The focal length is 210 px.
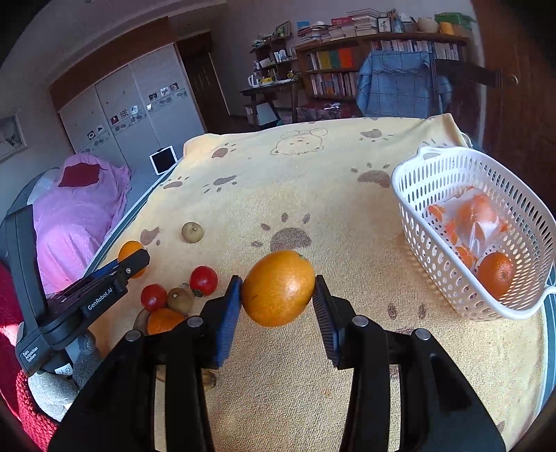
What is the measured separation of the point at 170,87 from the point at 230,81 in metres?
1.619

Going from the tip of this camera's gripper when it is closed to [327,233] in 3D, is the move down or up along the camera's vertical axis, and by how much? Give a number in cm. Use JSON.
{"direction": "up", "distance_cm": 3.0}

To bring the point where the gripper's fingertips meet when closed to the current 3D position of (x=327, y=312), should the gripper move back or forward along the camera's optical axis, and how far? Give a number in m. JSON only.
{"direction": "back", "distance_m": 0.043}

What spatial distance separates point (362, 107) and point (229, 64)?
3742 mm

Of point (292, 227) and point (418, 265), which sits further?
point (292, 227)

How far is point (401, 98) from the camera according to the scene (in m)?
0.898

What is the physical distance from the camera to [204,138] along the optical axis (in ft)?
1.627

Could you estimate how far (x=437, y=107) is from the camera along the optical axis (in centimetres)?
73.5

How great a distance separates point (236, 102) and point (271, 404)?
502.3cm

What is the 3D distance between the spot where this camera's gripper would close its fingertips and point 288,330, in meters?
0.055

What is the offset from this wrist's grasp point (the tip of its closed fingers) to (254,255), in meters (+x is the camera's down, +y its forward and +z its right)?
(-0.008, 0.095, -0.024)

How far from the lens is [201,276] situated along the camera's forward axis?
192mm

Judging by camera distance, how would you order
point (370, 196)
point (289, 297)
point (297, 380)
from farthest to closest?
point (370, 196)
point (297, 380)
point (289, 297)

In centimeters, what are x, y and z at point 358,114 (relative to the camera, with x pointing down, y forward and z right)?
(-80.0, 128.3, 59.0)

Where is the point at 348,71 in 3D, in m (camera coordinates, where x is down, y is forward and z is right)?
(-1.270, 1.317, 0.588)

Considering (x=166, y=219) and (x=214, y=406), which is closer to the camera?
(x=214, y=406)

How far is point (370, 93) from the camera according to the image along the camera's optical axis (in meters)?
1.051

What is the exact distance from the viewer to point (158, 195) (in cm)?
37.6

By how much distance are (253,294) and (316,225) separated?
141 mm

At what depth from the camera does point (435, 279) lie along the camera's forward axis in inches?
5.08

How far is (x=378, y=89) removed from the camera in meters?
0.993

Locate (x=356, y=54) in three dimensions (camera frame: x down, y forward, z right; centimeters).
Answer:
(-132.7, 114.5, 61.9)

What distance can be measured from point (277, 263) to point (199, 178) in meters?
0.346

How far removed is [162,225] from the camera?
314 millimetres

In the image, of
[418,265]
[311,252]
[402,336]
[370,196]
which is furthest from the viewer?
[370,196]

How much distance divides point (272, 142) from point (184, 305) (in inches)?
13.76
